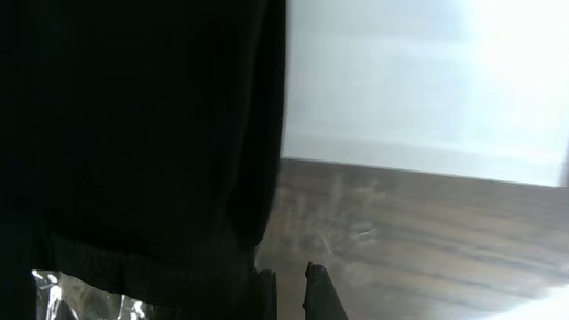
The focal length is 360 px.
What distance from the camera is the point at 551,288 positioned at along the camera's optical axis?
0.128 meters

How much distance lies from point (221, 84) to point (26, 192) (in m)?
0.086

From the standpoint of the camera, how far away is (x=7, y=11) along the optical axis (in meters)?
0.127

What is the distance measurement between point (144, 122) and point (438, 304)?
0.127 meters

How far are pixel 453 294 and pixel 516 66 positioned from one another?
8.2cm

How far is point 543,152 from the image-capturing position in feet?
0.388

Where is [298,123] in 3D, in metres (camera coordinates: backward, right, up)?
(-0.126, 0.005, 0.013)

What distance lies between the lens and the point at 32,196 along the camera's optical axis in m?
0.132

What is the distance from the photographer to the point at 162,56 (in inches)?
4.85

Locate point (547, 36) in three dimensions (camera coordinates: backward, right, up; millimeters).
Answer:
(-111, 81, 38)

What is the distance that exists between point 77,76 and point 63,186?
41mm

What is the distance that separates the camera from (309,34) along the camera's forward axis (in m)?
0.119

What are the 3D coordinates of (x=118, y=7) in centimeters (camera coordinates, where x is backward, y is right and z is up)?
(-12.2, -5.8, 5.3)

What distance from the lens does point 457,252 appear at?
12.9 centimetres

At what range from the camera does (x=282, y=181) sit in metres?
0.131

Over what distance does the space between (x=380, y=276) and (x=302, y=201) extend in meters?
0.041

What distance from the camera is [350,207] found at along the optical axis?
0.130m
